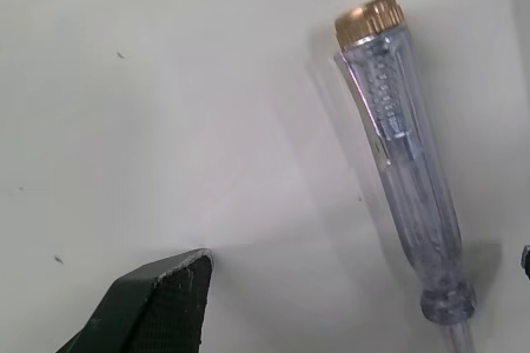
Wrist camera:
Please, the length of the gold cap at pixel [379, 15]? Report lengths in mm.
Roughly 12 mm.
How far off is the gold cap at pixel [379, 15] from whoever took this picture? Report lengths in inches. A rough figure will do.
3 in or so.
